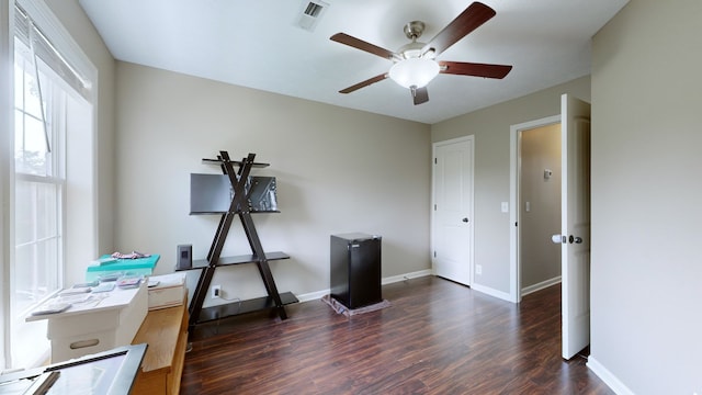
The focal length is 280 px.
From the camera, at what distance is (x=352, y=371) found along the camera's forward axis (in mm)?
2002

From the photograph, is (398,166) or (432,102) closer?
(432,102)

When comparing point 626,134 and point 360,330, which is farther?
point 360,330

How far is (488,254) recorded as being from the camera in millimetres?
3580

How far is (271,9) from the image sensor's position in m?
1.75

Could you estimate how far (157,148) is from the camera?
257 cm

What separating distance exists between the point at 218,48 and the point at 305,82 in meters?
0.86

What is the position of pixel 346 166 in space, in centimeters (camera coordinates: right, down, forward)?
(-6, -41, 362)

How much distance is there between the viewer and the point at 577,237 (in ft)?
7.05

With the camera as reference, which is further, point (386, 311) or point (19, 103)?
point (386, 311)

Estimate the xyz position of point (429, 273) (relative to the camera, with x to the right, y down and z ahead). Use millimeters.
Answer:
(1233, 1199, 4363)

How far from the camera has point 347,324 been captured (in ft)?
8.96

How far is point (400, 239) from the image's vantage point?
4.11 metres

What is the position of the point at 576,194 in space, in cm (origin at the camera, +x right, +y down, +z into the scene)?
(174, -2, 214)

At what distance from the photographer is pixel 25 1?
3.95 feet

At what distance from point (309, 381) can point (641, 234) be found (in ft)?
7.38

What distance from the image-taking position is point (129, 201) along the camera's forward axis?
8.09 ft

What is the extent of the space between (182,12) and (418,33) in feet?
5.14

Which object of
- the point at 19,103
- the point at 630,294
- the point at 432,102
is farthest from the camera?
the point at 432,102

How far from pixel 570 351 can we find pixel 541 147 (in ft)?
8.43

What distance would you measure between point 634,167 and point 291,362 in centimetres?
263

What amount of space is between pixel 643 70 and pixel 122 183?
3847mm

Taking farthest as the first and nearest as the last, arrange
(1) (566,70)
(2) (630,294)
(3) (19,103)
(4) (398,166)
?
(4) (398,166)
(1) (566,70)
(2) (630,294)
(3) (19,103)
